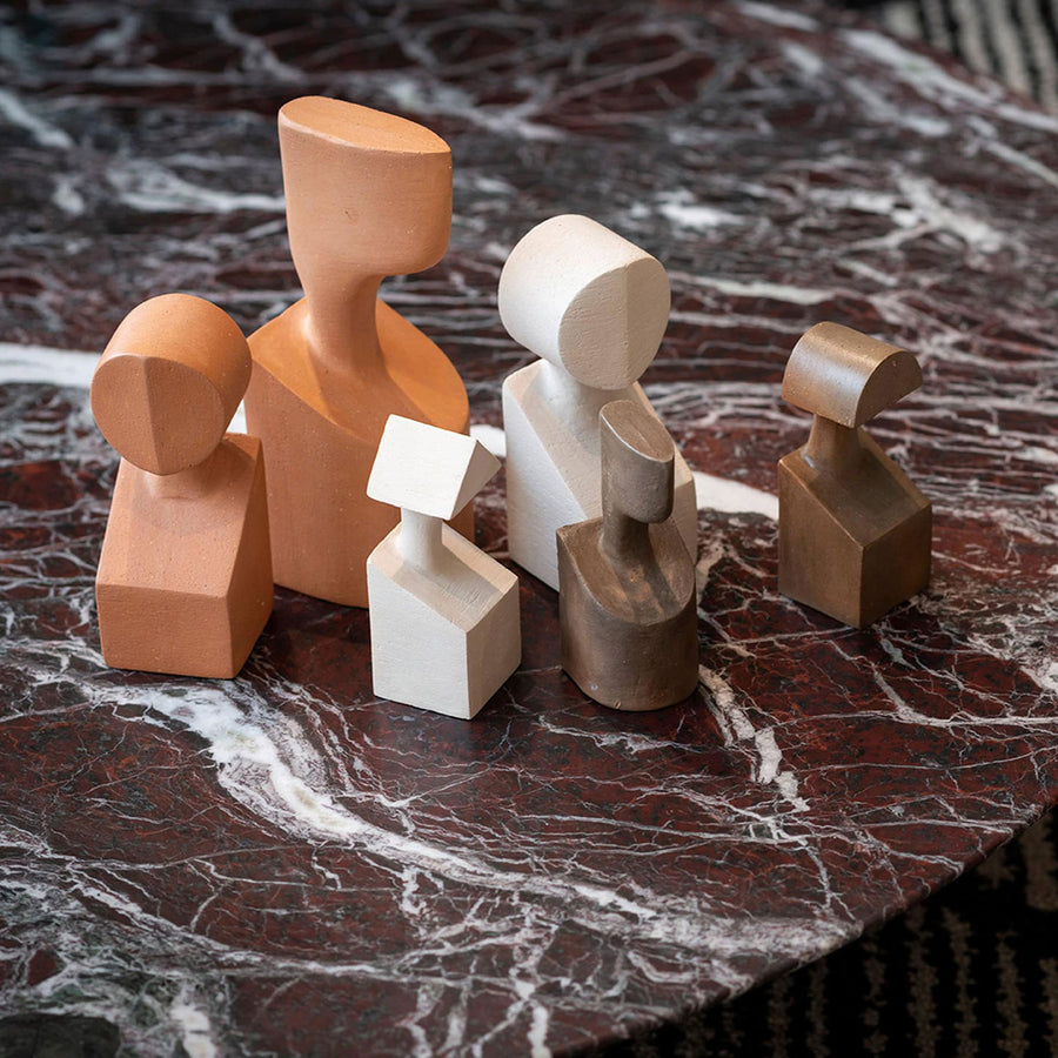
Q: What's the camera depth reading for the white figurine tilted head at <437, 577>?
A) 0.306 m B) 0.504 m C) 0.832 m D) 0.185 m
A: C)
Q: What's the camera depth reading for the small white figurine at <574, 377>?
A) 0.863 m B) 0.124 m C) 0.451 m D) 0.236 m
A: A)
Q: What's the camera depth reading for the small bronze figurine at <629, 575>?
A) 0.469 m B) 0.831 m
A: B)
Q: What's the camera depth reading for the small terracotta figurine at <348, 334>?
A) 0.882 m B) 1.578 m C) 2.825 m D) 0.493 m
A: A)
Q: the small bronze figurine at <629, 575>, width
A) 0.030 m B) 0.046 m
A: B)
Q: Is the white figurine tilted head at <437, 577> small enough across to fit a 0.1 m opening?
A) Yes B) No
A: A)
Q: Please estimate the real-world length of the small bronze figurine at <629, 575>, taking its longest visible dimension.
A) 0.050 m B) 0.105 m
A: B)
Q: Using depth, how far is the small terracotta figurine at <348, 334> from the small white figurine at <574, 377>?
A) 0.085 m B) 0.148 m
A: A)
